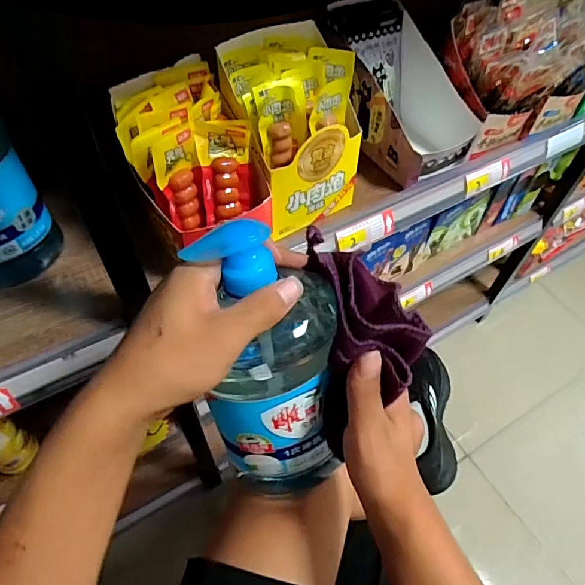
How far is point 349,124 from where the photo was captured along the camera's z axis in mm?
529

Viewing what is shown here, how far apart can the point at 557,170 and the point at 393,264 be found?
46.4 centimetres

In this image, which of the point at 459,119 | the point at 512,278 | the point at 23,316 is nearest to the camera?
the point at 23,316

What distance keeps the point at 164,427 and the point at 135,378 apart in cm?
50.0

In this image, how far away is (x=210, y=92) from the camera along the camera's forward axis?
0.469 metres

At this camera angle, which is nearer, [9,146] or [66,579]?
[66,579]

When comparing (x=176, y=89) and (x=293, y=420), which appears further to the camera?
(x=176, y=89)

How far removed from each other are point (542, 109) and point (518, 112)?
0.246 ft

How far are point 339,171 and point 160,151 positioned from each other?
0.727 feet

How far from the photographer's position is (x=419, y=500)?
31.1 centimetres

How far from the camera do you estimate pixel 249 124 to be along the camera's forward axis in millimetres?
470

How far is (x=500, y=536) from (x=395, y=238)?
0.775 meters

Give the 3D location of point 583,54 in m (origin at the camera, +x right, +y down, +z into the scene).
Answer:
(0.412, -0.336, 0.634)

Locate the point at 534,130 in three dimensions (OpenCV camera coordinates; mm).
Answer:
(384, -257, 711)

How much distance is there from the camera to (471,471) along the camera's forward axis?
111.0 cm

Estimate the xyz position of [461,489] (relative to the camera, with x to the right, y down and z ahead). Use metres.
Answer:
(0.417, 0.486, 1.105)

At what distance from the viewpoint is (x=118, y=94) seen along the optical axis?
458 mm

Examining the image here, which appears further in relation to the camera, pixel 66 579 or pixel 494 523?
pixel 494 523

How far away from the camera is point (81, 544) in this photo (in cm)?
25.1

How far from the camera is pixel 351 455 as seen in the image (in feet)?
1.006

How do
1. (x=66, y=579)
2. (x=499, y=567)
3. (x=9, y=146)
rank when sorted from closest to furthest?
(x=66, y=579) < (x=9, y=146) < (x=499, y=567)

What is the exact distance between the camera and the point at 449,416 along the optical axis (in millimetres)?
1412

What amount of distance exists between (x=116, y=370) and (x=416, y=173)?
48.5 cm
